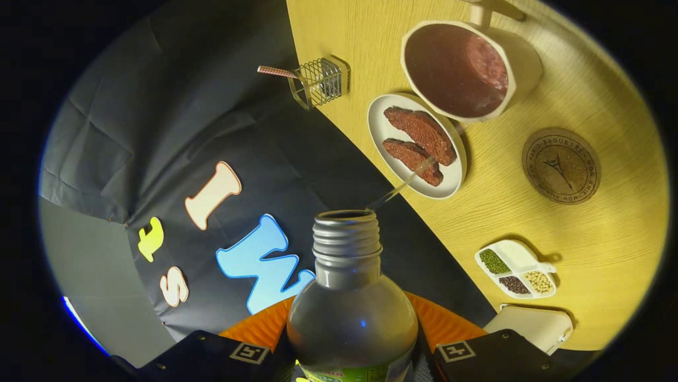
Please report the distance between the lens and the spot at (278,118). approx. 0.78 meters
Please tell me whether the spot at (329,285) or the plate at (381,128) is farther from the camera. the plate at (381,128)
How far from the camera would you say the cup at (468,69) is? approx. 0.13 meters
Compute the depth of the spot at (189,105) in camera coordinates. approx. 0.65 meters
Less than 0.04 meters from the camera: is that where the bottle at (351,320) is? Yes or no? no
